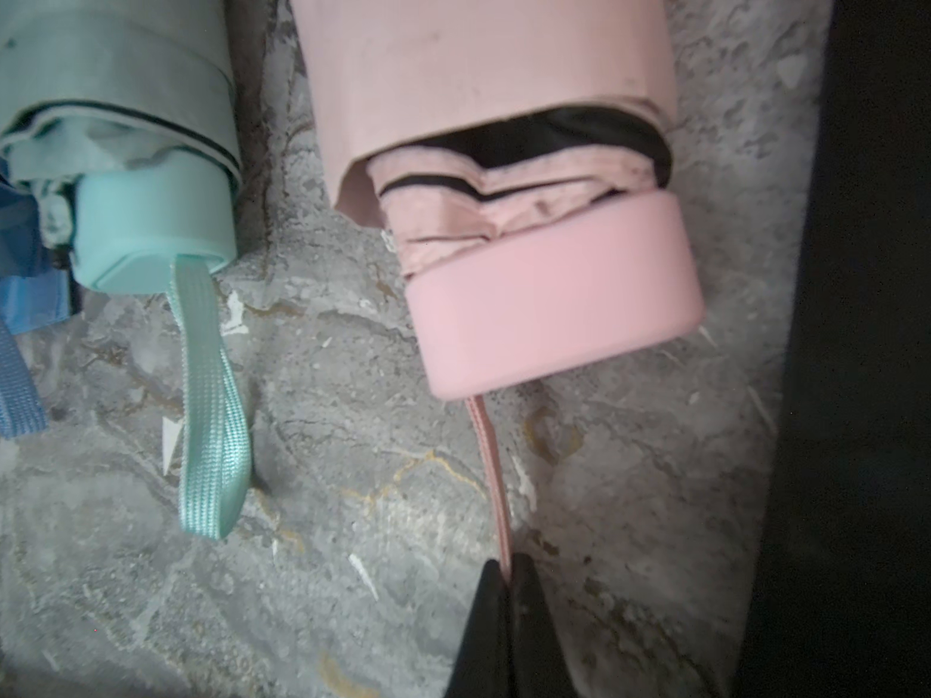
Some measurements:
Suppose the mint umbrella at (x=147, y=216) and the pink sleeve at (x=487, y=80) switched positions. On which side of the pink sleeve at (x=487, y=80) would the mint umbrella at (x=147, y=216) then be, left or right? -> right
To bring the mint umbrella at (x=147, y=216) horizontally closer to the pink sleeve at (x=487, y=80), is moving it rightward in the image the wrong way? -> no
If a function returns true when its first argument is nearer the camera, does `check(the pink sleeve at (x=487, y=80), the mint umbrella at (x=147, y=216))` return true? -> yes
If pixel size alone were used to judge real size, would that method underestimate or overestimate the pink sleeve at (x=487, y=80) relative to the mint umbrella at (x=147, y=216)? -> overestimate
